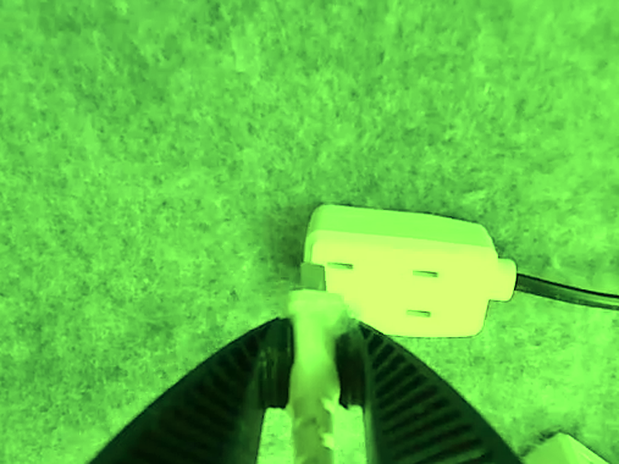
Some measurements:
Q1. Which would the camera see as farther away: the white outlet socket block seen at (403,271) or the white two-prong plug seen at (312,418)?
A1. white outlet socket block

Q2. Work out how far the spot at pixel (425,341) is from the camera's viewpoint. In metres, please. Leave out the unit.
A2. 0.171

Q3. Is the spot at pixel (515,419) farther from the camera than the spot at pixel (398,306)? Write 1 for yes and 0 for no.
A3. 1

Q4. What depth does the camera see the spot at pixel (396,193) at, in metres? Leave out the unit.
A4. 0.152

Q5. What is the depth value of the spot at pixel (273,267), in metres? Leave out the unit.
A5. 0.162

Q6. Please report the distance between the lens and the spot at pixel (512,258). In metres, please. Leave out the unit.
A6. 0.158

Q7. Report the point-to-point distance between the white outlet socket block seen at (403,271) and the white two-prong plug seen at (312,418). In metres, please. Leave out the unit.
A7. 0.043

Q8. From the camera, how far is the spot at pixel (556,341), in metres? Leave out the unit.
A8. 0.169

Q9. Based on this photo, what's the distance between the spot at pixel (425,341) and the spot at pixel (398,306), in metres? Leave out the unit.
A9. 0.033

